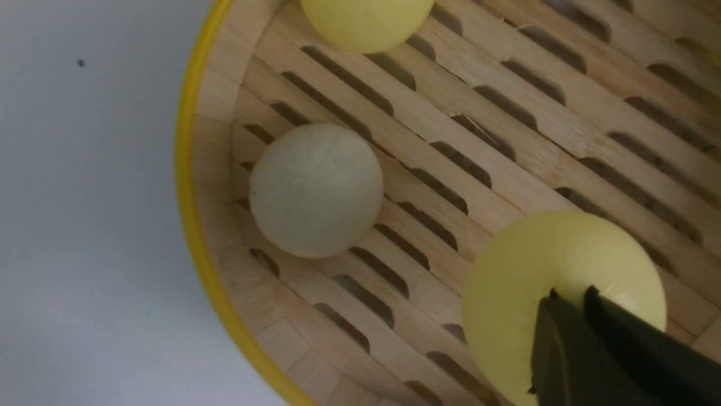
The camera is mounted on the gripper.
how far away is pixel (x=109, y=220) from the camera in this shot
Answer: 26.7 centimetres from the camera.
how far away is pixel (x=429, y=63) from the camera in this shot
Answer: 21.1 centimetres from the camera.
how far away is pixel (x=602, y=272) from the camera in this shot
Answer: 11.5 centimetres from the camera.
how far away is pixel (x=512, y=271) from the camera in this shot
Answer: 12.2 centimetres from the camera.
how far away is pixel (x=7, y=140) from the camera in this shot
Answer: 28.1 centimetres from the camera.
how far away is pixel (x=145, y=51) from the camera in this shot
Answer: 26.7 centimetres from the camera.
